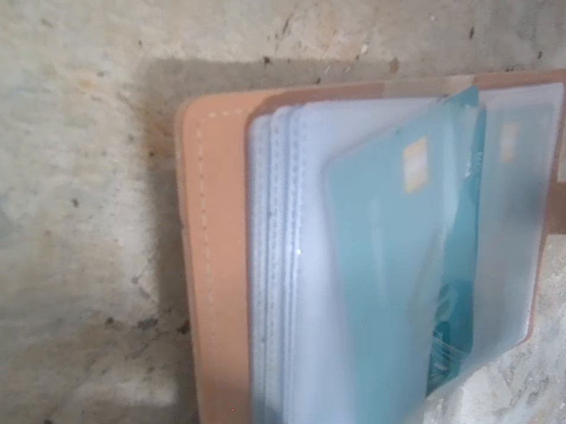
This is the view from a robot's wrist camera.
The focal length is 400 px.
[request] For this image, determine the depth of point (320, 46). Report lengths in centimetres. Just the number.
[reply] 9.2
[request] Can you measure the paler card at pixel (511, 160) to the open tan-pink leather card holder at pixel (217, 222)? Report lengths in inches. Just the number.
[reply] 4.7
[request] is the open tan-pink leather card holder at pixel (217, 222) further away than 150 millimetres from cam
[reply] no
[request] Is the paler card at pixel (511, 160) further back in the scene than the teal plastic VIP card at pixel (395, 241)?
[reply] yes
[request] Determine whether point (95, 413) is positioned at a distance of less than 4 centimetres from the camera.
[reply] no
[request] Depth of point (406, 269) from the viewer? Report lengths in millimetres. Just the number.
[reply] 122
